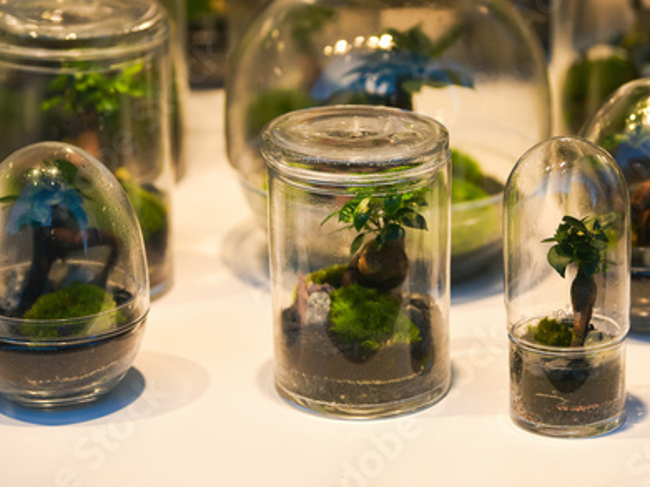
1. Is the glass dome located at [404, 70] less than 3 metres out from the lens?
yes
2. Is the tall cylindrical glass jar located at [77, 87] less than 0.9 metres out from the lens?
no
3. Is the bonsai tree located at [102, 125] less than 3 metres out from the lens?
yes
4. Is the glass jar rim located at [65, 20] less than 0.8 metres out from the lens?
no
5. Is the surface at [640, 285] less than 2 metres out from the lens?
yes
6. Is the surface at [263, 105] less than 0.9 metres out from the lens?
no
